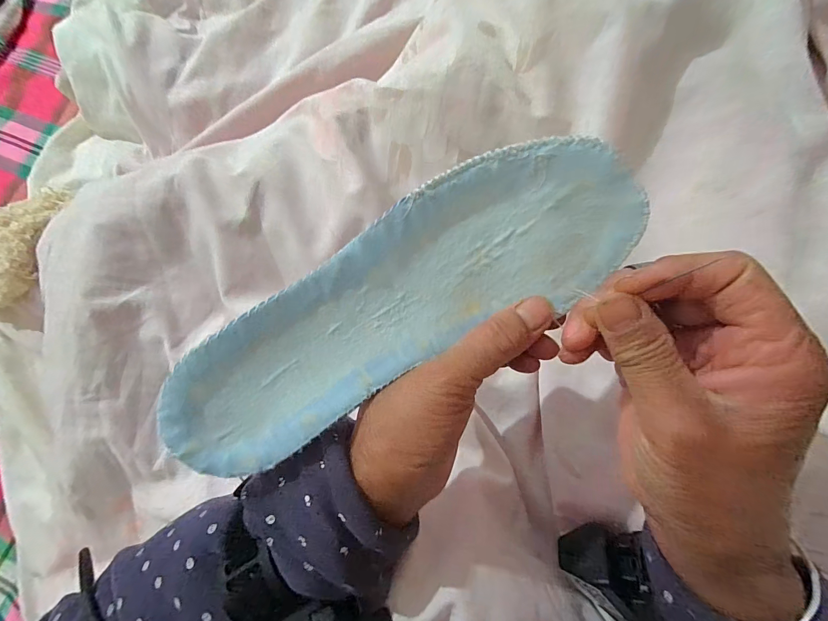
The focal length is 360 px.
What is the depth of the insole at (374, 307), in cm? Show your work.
Edge pixels: (158, 427), (633, 174)
True size: about 24.7 cm
Apparent size = sqrt((633 - 158)^2 + (427 - 174)^2) = 538 px
Distance from the camera = focal length * true size / apparent size = 360 * 24.7 / 538 = 16.5 cm
